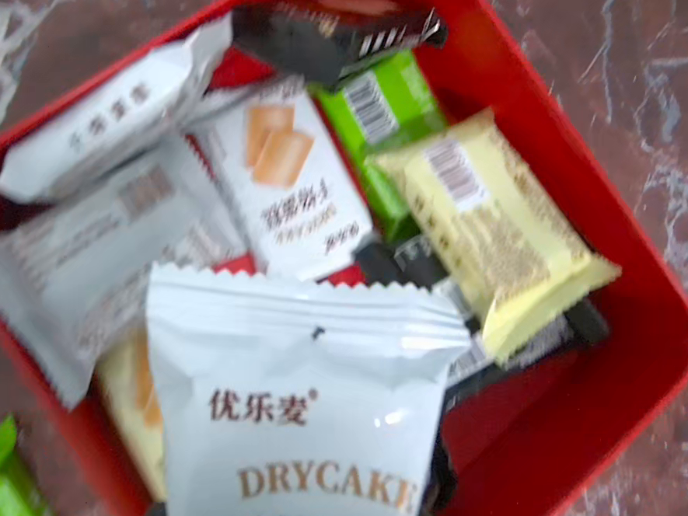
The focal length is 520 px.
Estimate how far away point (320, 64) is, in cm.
16.3
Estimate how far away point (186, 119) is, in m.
0.205
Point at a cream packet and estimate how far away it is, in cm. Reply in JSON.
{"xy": [297, 372], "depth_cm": 8.3}
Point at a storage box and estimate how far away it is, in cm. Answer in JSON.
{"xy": [536, 437], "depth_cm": 20.0}
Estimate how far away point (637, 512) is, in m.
0.227
